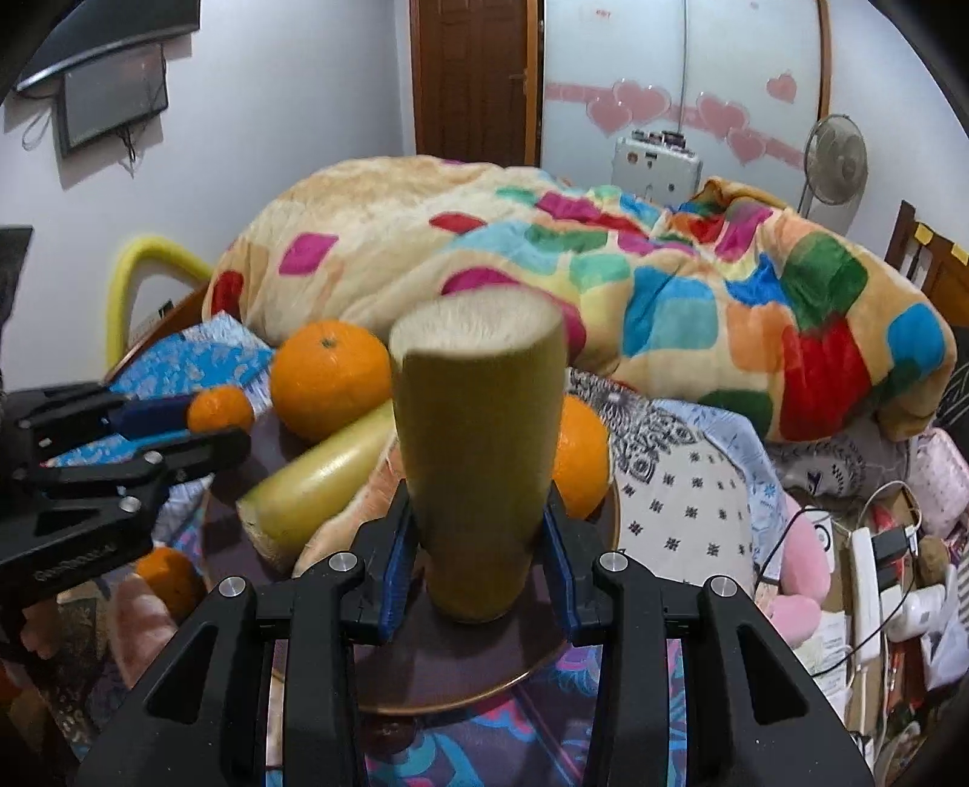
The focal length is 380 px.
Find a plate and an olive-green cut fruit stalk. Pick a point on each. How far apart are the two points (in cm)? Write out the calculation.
Plate: at (485, 660), depth ~ 10.6 cm
Olive-green cut fruit stalk: at (479, 461), depth ~ 7.0 cm
Offset in the image plane ~ 7.8 cm
Depth offset = 10.6 - 7.0 = 3.6 cm
Straight-line distance = sqrt(offset in the image plane**2 + depth offset**2) = sqrt(7.8**2 + 3.6**2) = 8.6 cm
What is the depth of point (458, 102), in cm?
190.0
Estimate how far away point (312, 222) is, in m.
0.528
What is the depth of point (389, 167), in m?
0.686
